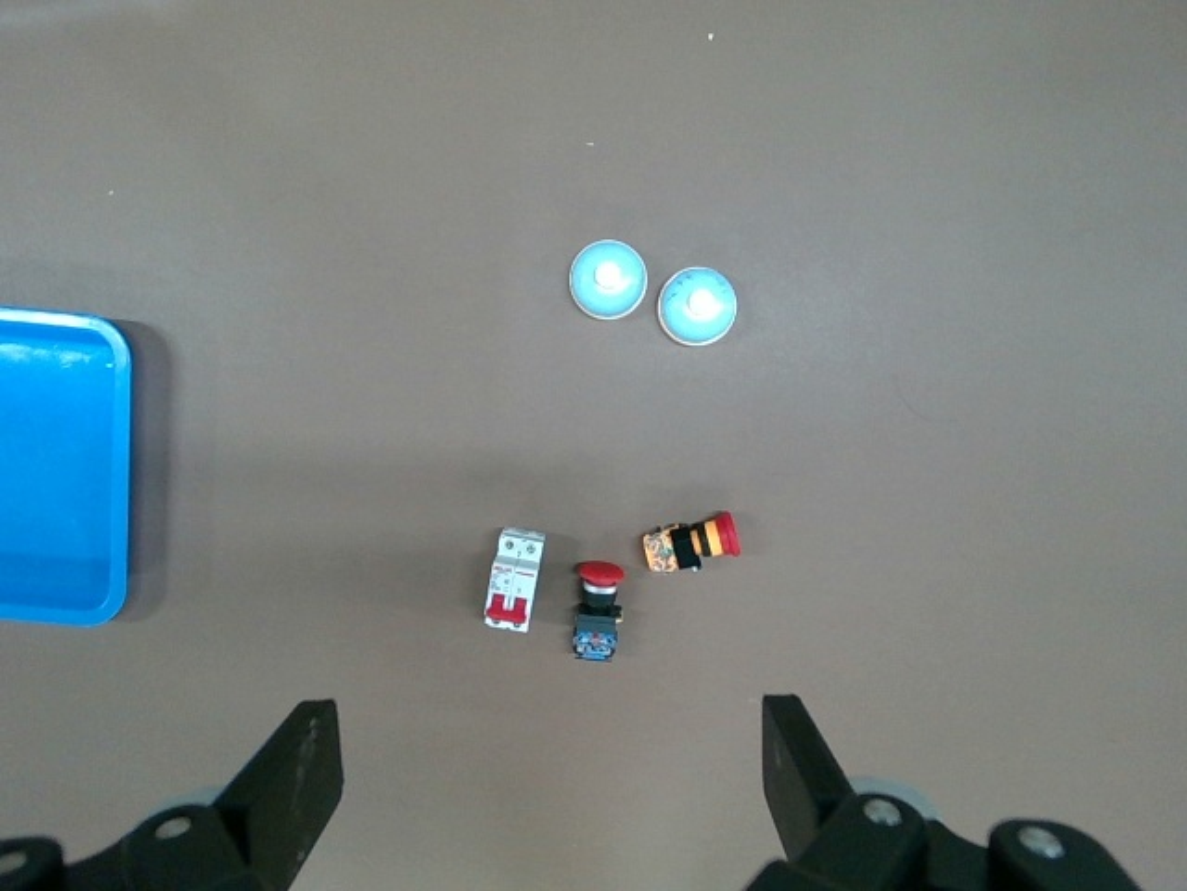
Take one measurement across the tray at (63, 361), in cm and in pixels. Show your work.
Actual size ≈ 25.8 cm
Edge pixels: (65, 314), (65, 622)
Size in the image = 622 − 314 = 308 px
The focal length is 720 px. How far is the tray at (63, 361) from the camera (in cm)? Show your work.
Distance from the camera = focal length × actual size ÷ size in the image = 720 × 25.8 ÷ 308 = 60.3 cm
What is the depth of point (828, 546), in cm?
61.5
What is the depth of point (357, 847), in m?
0.654
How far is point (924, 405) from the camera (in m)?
0.601
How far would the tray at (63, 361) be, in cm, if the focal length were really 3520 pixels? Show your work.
Distance from the camera = focal length × actual size ÷ size in the image = 3520 × 25.8 ÷ 308 = 294.9 cm
